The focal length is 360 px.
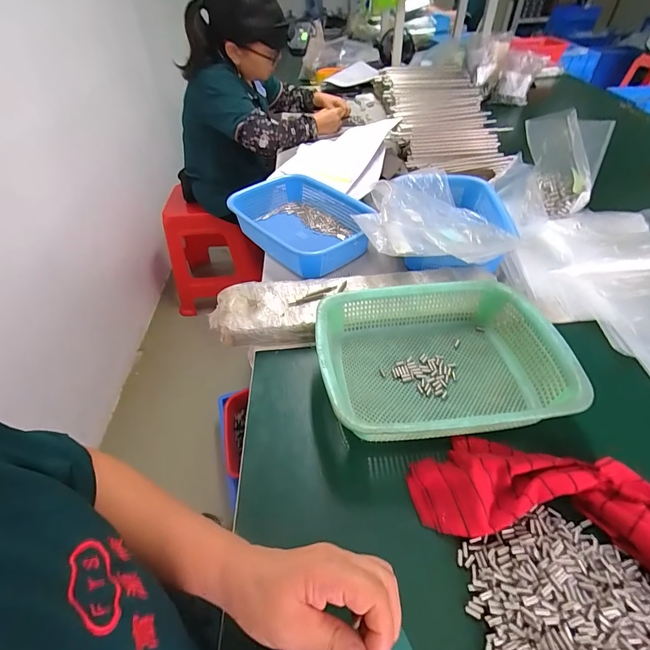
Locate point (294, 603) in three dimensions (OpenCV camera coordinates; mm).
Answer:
(-22, 191, 258)

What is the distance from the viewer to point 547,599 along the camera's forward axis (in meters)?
0.335

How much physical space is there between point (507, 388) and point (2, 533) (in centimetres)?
51.7

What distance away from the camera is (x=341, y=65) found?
160.0 cm

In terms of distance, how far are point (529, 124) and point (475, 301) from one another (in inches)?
19.27

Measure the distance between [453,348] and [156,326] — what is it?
1362mm

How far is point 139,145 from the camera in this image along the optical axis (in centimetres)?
126.5

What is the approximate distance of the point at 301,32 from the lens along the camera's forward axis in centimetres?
97.2

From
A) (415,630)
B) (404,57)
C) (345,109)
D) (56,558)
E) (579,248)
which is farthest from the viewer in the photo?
(404,57)

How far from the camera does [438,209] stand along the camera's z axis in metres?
0.719

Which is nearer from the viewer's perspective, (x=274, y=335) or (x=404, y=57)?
(x=274, y=335)

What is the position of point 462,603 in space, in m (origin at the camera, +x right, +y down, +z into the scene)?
(0.125, 0.254, 0.348)

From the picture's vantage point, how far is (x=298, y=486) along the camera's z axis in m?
0.411

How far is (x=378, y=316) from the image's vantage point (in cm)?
54.4

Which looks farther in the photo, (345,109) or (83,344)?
(83,344)

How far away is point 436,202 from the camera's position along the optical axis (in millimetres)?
742

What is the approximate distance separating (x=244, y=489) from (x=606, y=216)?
0.813 meters

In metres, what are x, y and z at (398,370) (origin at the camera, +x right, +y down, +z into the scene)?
(0.102, 0.063, 0.519)

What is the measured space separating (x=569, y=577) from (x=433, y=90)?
3.799ft

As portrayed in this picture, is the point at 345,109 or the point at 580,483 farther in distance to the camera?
the point at 345,109

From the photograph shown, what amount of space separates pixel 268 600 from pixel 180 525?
0.100m

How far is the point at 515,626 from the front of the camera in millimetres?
329

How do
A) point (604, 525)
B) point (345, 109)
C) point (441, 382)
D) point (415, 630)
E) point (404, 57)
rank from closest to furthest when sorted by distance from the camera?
point (415, 630)
point (604, 525)
point (441, 382)
point (345, 109)
point (404, 57)
